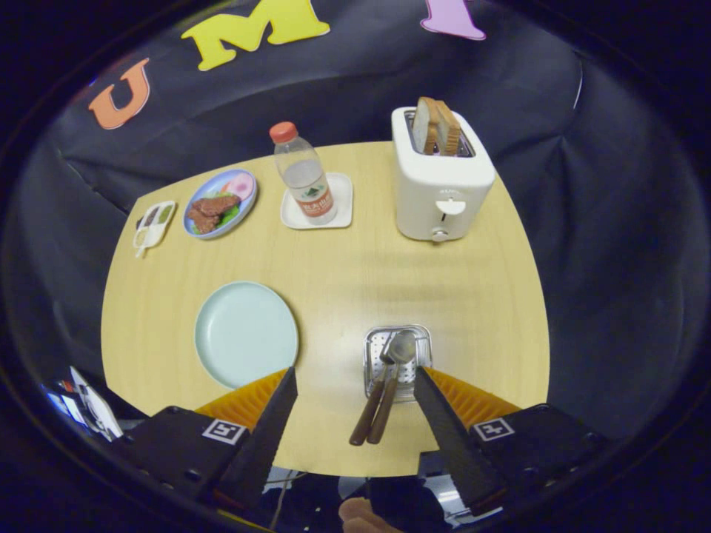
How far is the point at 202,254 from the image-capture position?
447 mm

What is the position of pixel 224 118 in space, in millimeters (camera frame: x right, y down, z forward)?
(-369, -482, 460)

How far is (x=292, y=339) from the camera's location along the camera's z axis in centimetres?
34.7

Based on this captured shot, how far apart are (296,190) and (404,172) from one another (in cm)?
15.7

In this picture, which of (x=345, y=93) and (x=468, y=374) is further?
(x=345, y=93)

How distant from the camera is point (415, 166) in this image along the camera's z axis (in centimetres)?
26.1

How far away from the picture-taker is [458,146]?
0.289 meters

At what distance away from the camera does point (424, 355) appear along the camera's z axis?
327 millimetres

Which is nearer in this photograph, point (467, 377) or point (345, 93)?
point (467, 377)

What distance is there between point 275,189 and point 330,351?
1.331 feet

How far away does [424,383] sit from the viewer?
123 millimetres

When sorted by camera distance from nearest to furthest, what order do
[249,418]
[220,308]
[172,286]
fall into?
[249,418], [220,308], [172,286]

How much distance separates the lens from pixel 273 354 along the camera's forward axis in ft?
1.142

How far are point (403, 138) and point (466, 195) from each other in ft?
0.425

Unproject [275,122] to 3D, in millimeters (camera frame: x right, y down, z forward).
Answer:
(-222, -459, 516)

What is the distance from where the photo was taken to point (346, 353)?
347mm

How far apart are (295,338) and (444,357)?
0.757 ft

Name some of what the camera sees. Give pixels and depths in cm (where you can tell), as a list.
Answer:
- wire cutlery holder [376, 348]
- tabletop [335, 274]: 40.1 cm
